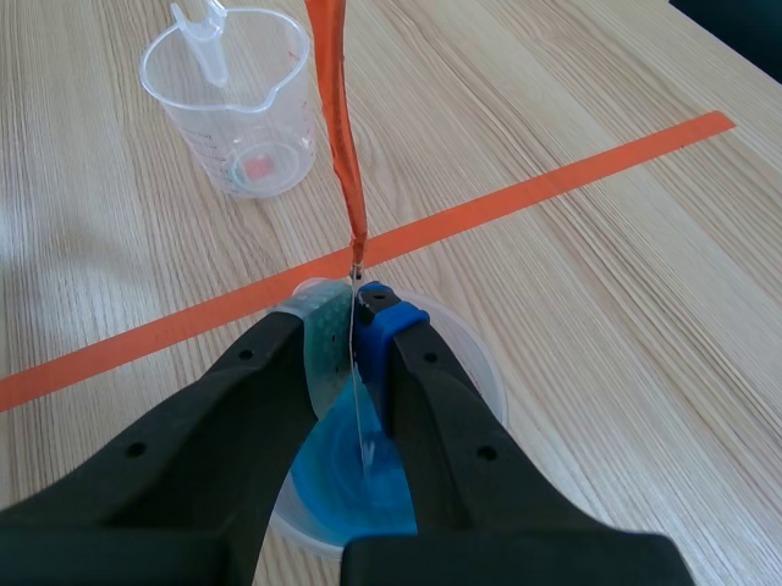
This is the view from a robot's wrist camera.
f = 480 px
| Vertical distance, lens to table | 24.7 cm |
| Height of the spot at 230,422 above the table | 17.0 cm |
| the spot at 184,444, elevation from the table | 18.0 cm |
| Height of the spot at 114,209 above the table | 0.0 cm |
